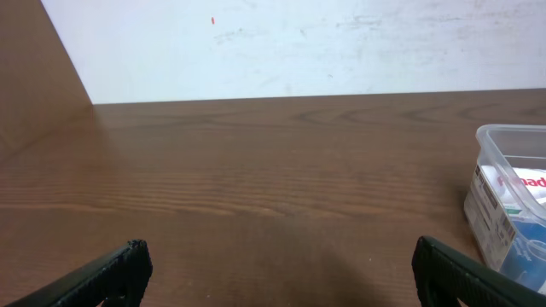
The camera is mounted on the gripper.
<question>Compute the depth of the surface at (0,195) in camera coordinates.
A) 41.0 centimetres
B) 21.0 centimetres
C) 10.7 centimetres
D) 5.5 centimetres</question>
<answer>A)</answer>
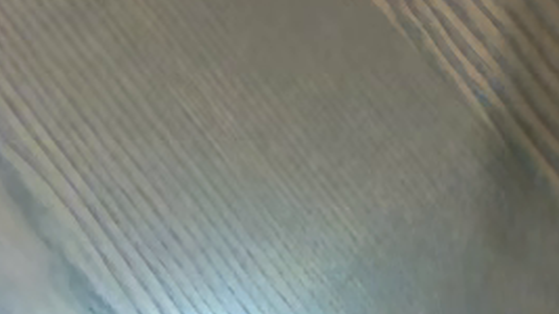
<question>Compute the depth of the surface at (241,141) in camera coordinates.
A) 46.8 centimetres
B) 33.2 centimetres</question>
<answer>B)</answer>
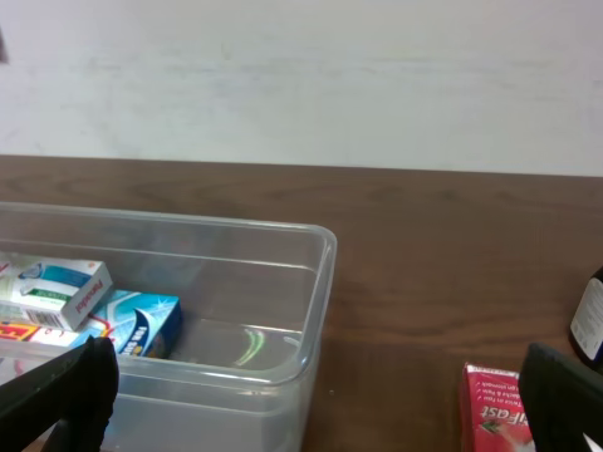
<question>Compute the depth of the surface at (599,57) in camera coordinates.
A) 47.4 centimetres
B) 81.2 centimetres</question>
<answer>A)</answer>
